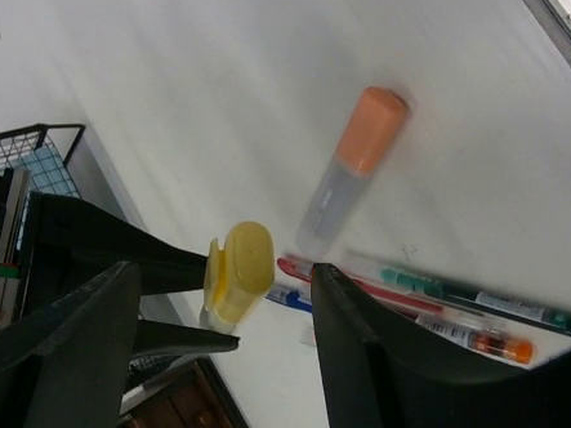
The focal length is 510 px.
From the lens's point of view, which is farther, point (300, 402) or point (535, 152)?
point (300, 402)

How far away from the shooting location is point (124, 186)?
18.78 inches

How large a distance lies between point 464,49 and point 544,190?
0.236ft

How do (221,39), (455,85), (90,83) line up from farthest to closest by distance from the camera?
(90,83) → (221,39) → (455,85)

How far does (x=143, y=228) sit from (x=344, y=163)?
10.30 inches

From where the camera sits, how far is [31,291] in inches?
6.80

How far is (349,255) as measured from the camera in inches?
12.44

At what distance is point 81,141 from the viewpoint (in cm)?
50.5

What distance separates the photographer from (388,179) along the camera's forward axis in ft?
0.923

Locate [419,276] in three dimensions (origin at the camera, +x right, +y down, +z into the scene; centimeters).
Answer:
(7.4, 3.5, 28.7)

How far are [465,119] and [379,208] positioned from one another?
0.230 feet

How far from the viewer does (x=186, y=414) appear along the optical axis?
0.442m

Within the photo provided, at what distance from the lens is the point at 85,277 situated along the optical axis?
18.8 centimetres

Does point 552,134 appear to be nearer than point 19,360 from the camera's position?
No

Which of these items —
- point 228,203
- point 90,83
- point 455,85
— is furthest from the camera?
point 90,83

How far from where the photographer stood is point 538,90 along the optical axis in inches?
8.66

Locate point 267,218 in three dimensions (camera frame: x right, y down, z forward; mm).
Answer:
(-13, 3, 356)

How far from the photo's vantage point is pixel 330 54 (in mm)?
280

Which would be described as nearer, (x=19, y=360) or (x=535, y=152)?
(x=19, y=360)

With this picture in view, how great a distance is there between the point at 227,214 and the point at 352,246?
0.113 meters

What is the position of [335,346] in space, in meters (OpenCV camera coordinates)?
(0.011, 0.029, 0.111)

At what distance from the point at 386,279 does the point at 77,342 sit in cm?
23.0

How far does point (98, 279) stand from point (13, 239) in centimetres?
7.1
